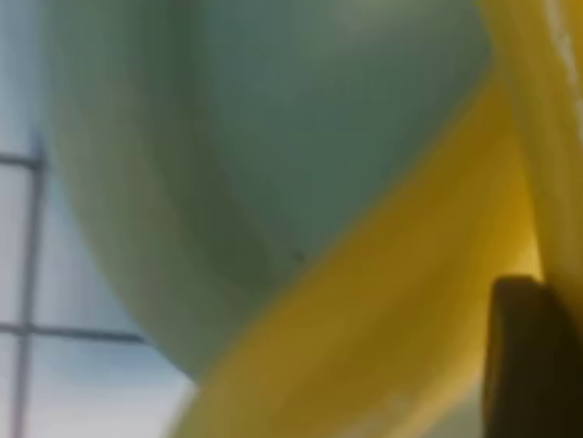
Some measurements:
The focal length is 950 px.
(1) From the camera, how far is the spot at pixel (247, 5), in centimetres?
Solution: It's roughly 19.3 cm from the lens.
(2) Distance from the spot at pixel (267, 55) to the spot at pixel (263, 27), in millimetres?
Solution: Close to 6 mm.
